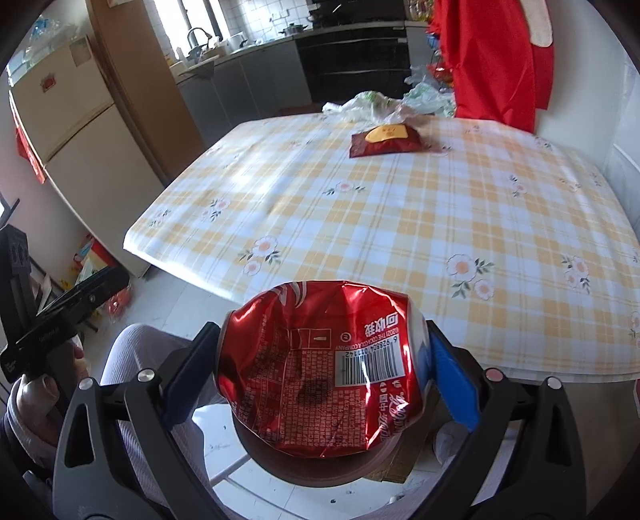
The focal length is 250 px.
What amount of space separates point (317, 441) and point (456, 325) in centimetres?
20.7

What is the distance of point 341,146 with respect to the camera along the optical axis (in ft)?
1.630

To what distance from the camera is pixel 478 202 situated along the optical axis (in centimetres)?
31.9

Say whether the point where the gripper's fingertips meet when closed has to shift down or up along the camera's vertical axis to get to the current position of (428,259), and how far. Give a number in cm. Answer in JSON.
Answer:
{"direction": "up", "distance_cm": 3.3}

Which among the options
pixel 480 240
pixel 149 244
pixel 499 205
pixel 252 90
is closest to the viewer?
pixel 480 240

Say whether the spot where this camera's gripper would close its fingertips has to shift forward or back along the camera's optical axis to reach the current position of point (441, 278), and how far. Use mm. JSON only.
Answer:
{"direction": "forward", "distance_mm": 134}

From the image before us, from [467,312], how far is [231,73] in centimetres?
199.7

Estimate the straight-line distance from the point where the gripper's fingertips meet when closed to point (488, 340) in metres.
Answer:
0.197

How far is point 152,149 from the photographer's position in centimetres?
98.5

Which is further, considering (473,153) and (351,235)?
(473,153)

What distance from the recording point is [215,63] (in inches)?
47.43

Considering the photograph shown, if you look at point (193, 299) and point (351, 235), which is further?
point (193, 299)

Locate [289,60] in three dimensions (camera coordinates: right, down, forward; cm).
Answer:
(-27.1, -169.0, 162.0)

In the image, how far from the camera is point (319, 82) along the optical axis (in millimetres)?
1765

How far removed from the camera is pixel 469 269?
259mm

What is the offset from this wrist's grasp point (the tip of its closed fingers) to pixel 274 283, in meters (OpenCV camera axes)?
(-0.061, -0.002, 0.182)

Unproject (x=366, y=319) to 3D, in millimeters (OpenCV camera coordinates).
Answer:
(19, 27, 102)

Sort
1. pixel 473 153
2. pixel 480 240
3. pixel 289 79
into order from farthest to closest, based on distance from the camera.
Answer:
pixel 289 79 > pixel 473 153 > pixel 480 240

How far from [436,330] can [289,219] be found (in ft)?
1.031

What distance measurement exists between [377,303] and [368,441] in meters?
0.060

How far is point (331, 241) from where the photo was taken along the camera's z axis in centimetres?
33.4

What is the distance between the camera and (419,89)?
104.4cm

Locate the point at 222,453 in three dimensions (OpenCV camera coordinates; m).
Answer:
(-0.308, 0.616, 0.538)

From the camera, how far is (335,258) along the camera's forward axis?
315mm

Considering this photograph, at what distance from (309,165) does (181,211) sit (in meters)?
0.303

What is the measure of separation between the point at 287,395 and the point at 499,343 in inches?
9.16

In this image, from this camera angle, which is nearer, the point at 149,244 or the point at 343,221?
the point at 343,221
